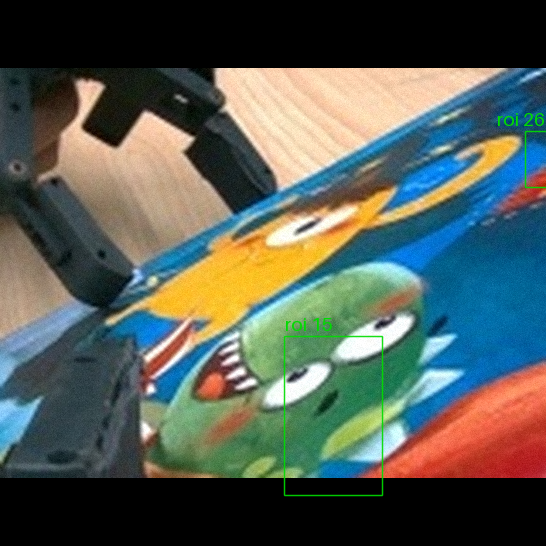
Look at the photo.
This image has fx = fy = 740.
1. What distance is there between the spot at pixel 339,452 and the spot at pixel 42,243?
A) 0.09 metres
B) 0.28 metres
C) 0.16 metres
C)
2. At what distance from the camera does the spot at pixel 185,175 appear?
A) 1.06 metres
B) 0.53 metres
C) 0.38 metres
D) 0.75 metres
C)
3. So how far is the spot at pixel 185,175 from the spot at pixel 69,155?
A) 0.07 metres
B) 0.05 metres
A)
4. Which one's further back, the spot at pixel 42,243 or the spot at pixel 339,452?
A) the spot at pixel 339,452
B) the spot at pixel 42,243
B)
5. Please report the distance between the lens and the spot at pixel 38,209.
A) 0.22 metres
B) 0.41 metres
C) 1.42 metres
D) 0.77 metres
A)
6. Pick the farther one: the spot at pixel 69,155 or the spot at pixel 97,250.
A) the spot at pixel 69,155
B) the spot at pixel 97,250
A)
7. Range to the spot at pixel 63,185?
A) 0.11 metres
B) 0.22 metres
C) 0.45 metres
B)
